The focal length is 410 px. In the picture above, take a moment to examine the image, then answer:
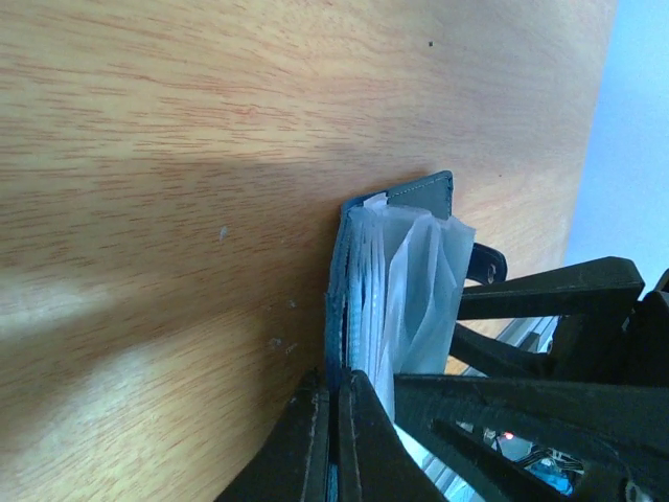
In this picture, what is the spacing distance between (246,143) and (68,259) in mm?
52

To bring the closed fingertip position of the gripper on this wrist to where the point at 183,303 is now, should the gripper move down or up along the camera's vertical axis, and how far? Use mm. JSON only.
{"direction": "up", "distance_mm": 19}

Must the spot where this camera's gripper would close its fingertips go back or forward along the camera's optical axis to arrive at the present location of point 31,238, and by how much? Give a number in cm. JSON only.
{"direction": "back", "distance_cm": 1.9}

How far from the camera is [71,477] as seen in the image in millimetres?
92

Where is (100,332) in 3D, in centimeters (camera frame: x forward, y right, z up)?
(9.1, -5.1, -1.9)

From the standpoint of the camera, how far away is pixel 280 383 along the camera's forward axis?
0.474ft

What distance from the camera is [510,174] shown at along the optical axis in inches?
12.23

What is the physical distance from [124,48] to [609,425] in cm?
13.3

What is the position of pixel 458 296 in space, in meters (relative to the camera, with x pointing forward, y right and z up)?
(0.144, 0.045, -0.017)

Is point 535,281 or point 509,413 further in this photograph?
point 535,281

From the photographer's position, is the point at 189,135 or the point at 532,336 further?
the point at 532,336

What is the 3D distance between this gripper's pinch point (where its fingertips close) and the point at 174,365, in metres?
0.044

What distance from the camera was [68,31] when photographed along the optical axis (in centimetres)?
7.5

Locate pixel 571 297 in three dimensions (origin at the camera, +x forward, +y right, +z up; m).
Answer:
(0.141, 0.083, -0.017)

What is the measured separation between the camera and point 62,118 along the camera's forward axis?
0.251 ft

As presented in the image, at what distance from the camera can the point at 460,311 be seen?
0.153 metres

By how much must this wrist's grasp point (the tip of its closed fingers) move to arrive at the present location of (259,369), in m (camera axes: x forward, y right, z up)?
(0.039, -0.024, -0.006)

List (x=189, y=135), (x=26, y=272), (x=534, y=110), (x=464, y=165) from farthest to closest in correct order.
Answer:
(x=534, y=110) > (x=464, y=165) > (x=189, y=135) > (x=26, y=272)

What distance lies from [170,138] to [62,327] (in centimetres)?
4.7

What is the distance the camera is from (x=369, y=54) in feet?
0.477

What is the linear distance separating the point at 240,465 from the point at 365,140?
0.123m

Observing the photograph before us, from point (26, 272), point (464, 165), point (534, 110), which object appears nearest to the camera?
point (26, 272)

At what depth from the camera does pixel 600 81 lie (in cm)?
55.2

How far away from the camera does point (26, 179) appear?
0.074m

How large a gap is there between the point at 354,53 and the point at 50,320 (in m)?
0.118

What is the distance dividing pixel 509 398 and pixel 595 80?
57.0cm
